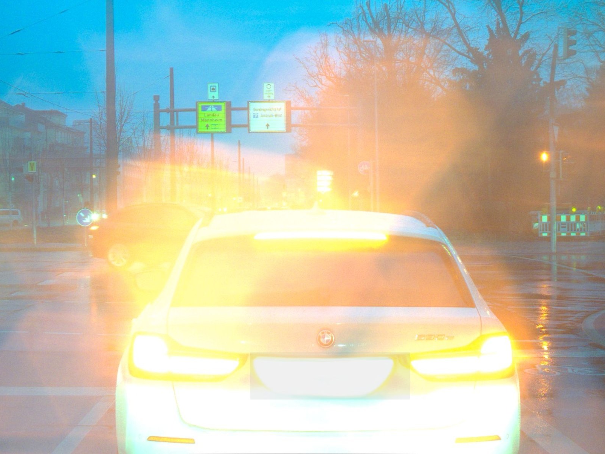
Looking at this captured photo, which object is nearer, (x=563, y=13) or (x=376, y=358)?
(x=376, y=358)

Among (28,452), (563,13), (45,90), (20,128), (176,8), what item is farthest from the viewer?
(176,8)

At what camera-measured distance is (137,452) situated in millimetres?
5155

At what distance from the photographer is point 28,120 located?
49.1 m

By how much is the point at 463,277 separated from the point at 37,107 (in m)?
41.0

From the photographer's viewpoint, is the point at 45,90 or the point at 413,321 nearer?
the point at 413,321

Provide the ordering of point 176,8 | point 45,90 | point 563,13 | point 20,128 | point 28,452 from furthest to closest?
1. point 176,8
2. point 20,128
3. point 45,90
4. point 563,13
5. point 28,452

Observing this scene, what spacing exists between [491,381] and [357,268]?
70 cm

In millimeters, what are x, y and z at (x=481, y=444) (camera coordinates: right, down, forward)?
(714, 861, 5172)

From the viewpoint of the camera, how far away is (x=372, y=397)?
5180mm

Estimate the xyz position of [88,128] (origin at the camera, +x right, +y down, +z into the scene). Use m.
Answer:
(-7.50, -3.43, 45.33)

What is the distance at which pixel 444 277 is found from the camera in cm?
528

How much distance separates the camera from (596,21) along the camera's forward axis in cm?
1713

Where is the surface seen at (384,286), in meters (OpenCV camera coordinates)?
(0.33, 0.24, 5.22)

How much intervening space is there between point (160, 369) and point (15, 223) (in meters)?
40.8

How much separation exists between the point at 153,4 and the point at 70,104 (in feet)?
68.0

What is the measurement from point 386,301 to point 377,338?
154mm

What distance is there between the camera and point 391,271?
204 inches

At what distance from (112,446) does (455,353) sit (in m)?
1.43

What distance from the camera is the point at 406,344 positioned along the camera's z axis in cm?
519

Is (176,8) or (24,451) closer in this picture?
(24,451)

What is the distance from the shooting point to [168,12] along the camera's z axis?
6901 centimetres

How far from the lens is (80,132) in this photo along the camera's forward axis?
4515 centimetres
